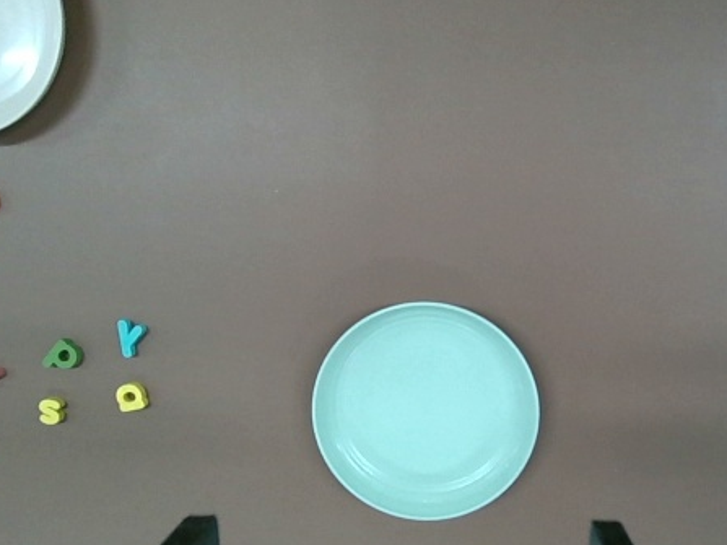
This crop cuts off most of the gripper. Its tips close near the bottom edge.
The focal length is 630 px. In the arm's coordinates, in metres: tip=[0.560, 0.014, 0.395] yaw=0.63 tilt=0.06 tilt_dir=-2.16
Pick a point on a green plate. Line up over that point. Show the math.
Green plate: pixel (428, 412)
Spot straight below the gripper: (457, 315)
Offset right in the picture ≈ -0.027 m
Offset up in the picture ≈ -0.090 m
Picture right, in the arm's axes = (cos(yaw), sin(yaw)) = (cos(0.63), sin(0.63)) = (0.808, 0.589)
Picture up, in the arm's axes = (-sin(yaw), cos(yaw)) = (-0.589, 0.808)
Move = offset right × picture right + offset up × picture up = -0.027 × (0.808, 0.589) + (-0.090) × (-0.589, 0.808) = (0.031, -0.089) m
New position = tip + move = (0.560, 0.014) + (0.031, -0.089) = (0.591, -0.075) m
Distance to move = √(0.031² + (-0.089)²) = 0.094 m
Lined up to begin with (within 0.02 m)? 0.094 ≥ 0.02, so no
